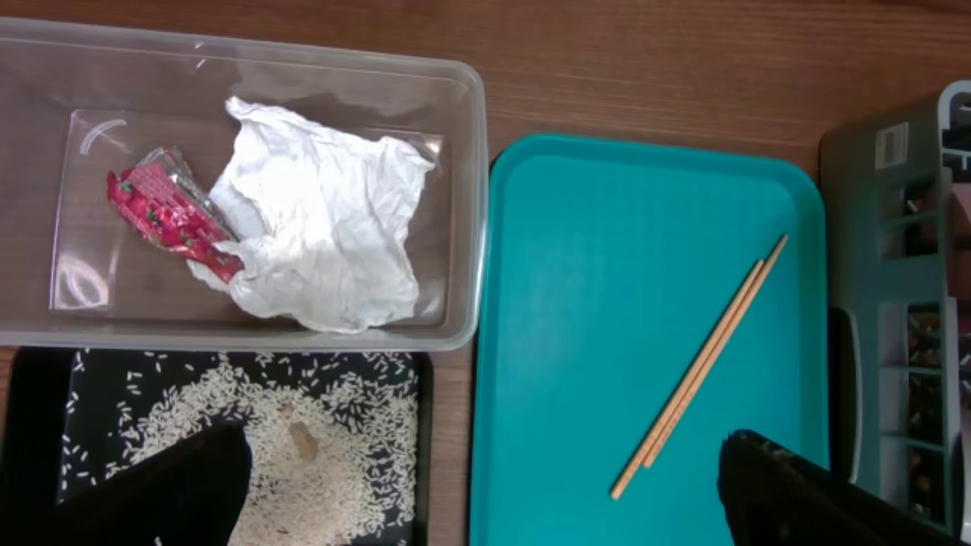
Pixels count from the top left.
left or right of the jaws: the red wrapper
The red wrapper lies to the gripper's left.
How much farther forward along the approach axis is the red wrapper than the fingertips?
Ignoring sideways offset, the red wrapper is ahead of the fingertips along the approach axis by 0.259 meters.
